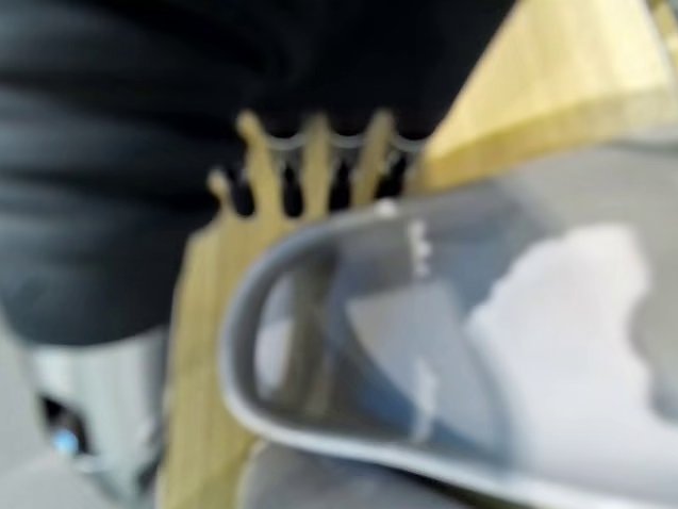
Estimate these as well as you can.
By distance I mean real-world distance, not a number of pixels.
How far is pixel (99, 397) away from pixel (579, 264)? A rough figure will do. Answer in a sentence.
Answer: The distance of pixel (99, 397) from pixel (579, 264) is about 0.19 m.
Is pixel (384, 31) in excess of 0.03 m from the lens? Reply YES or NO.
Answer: YES
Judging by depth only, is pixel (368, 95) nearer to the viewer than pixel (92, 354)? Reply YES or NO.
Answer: YES
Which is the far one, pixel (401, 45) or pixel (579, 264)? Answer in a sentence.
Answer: Of pixel (401, 45) and pixel (579, 264), the camera is farther from pixel (579, 264).
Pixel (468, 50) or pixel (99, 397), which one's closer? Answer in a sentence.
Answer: Comparing how far pixel (99, 397) and pixel (468, 50) are from the camera, the nearer is pixel (468, 50).
